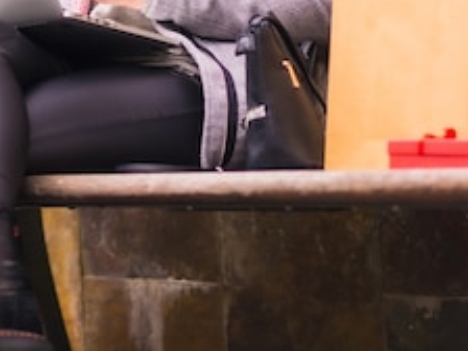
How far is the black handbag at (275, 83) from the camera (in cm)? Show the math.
Opposite edges: (269, 15), (274, 170)
Actual size ≈ 27.0 cm
Size in the image = √((274 - 269)² + (170 - 15)²) = 155 px
Focal length ≈ 1890 px
Distance from the camera = focal length × actual size / size in the image = 1890 × 27.0 / 155 = 329.2 cm
